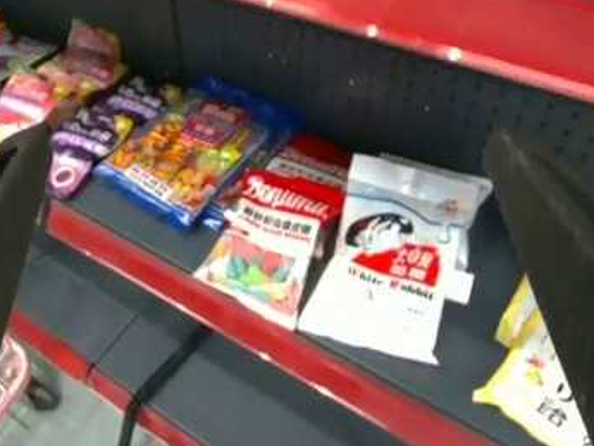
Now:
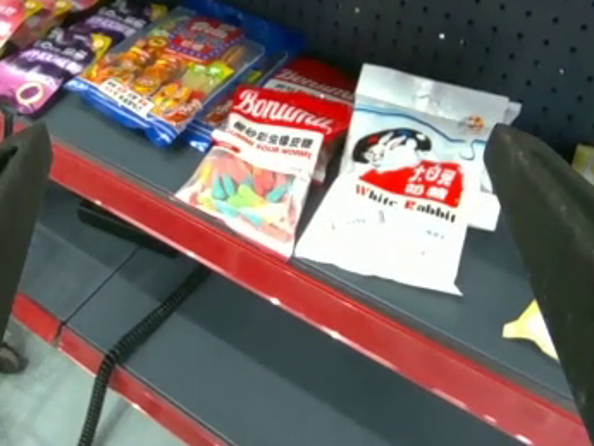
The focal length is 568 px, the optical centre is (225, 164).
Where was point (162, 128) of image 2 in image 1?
[181, 212]
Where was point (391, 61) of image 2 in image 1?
[380, 139]
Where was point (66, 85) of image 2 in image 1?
[95, 169]
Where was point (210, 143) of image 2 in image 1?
[223, 224]
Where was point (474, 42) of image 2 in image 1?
[451, 129]
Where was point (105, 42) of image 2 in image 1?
[127, 124]
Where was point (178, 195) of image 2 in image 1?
[196, 274]
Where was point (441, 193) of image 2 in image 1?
[421, 274]
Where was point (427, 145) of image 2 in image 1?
[410, 228]
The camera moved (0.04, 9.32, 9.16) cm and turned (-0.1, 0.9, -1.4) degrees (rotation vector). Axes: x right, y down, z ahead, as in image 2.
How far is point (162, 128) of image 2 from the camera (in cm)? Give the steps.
In image 1: (181, 212)
Lens distortion: small
With the camera's turn undone = (181, 212) rotated by (0.1, -0.9, 1.4) degrees = (171, 210)
Shift in y = 210 - 128 = 82 px
Pixels from centre = 210 - 164 = 46 px
Depth = (focal length * move down - pixels from centre * move ahead) / shift = (568 * 9.32 - 46 * 9.16) / 82 = (5293.76 - 421.36) / 82 = 4872.4 / 82 = 59.4 cm
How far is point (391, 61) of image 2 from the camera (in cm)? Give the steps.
In image 1: (380, 139)
Lens distortion: small
With the camera's turn undone = (380, 139) rotated by (0.1, -0.9, 1.4) degrees = (371, 142)
Shift in y = 142 - 61 = 81 px
Pixels from centre = 142 - 164 = -22 px
Depth = (focal length * move down - pixels from centre * move ahead) / shift = (568 * 9.32 - (-22) * 9.16) / 81 = (5293.76 - (-201.52)) / 81 = 5495.28 / 81 = 67.8 cm
